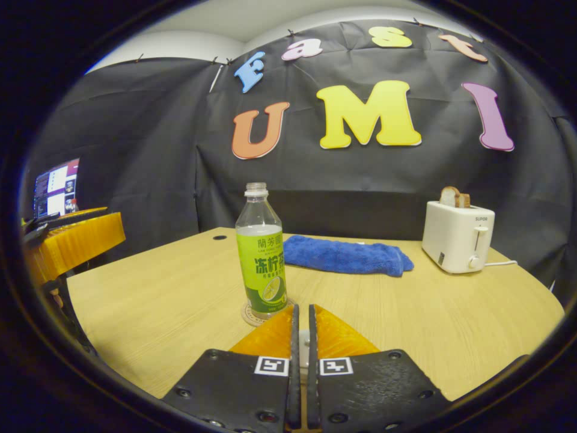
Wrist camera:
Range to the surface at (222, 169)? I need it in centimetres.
Approximately 91.4cm.
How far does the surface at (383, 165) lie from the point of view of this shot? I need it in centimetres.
Approximately 55.6cm.
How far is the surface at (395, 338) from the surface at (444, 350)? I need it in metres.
Approximately 0.072m.
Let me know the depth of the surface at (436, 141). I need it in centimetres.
Approximately 44.1cm.
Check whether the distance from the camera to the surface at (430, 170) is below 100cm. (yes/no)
Yes.
